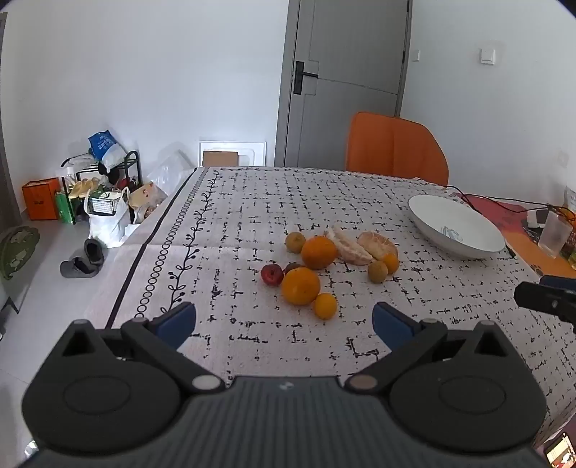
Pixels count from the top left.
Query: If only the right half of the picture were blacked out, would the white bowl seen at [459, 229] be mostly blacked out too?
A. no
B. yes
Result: B
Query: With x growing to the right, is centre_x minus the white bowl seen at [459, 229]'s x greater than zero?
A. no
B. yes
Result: A
